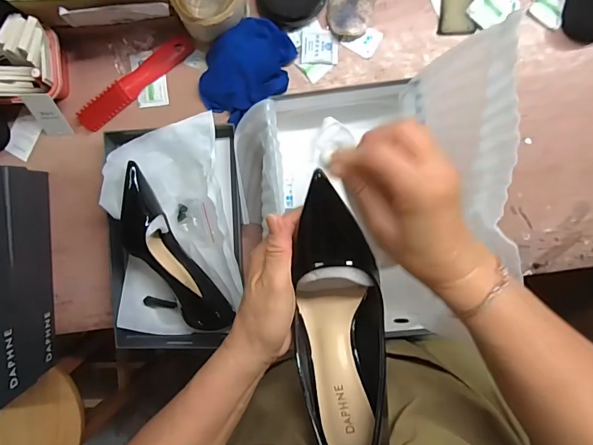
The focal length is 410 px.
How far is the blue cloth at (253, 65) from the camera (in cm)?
55.1
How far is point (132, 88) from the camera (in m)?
0.58
